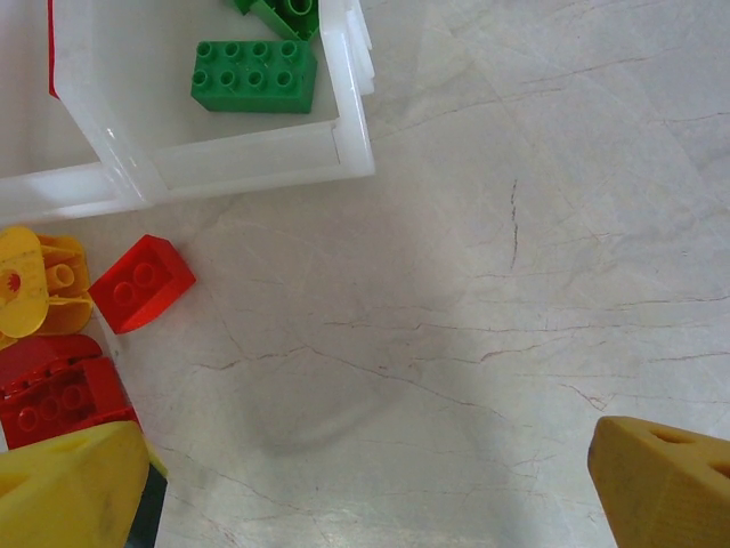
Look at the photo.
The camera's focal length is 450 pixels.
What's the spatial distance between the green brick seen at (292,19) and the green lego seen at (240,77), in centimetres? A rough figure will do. ~4 cm.
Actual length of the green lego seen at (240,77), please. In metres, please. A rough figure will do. ~0.07 m.
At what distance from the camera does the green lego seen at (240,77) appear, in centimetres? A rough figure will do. ~24 cm.
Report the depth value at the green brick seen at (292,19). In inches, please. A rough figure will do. ~9 in.
